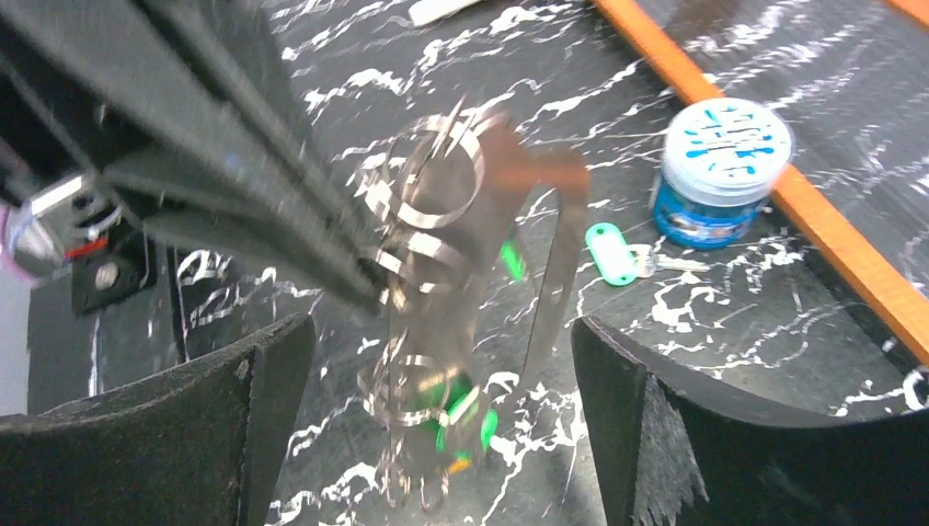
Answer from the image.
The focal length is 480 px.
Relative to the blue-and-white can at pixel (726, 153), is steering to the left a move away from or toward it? away from
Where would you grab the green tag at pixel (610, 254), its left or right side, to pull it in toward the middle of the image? left
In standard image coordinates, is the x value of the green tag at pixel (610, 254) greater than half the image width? yes
